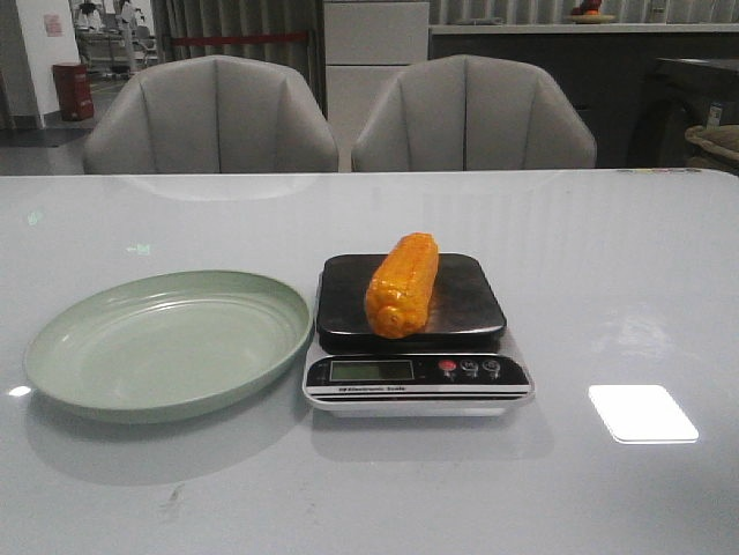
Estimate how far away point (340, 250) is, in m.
0.652
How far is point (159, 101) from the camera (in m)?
1.179
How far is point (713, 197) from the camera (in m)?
0.828
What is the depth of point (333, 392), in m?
0.356
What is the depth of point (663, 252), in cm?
62.9
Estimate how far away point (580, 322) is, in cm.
48.9
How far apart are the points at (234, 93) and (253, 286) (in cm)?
83.7
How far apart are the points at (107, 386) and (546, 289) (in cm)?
38.8
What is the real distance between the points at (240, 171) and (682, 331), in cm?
94.4
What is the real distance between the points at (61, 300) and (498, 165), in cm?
89.8
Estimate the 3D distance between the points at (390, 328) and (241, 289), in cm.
19.0
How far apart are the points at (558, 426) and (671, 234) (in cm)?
42.7
